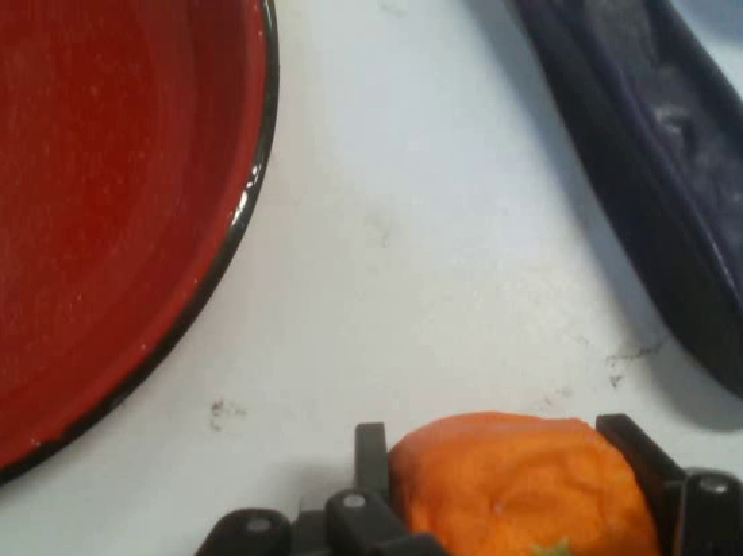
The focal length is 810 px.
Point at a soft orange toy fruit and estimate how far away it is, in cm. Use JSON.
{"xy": [528, 498], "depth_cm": 14.6}
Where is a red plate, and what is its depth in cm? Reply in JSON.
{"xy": [93, 134], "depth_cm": 24.2}
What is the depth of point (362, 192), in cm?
24.8
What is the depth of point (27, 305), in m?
0.23
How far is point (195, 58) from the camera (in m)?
0.24
